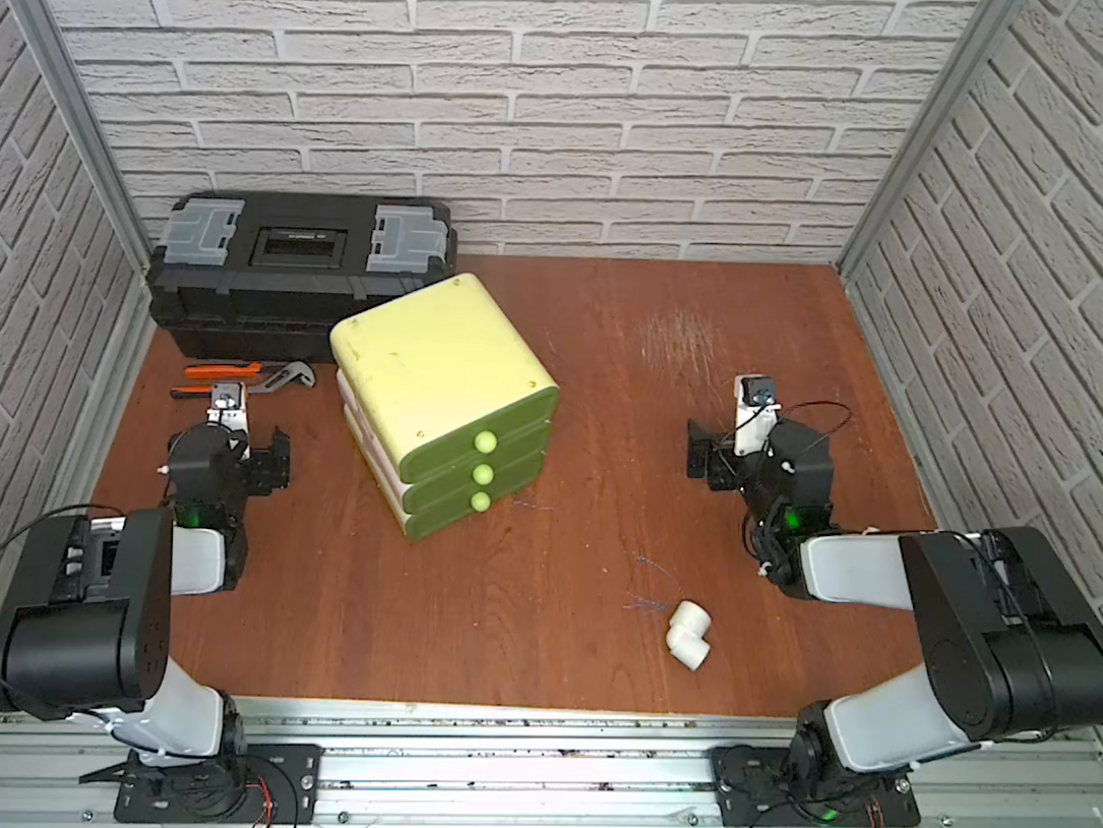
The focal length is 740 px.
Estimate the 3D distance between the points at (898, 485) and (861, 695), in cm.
44.7
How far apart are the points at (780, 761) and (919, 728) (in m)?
0.27
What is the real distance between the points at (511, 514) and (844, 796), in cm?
44.4
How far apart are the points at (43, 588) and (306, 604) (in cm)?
43.4
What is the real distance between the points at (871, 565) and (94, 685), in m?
0.58
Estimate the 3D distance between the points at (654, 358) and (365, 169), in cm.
52.7
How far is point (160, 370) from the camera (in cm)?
109.4
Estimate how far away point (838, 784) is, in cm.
65.6
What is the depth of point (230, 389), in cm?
83.6
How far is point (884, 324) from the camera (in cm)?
117.7
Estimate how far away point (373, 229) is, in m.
1.02
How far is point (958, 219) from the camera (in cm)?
100.4
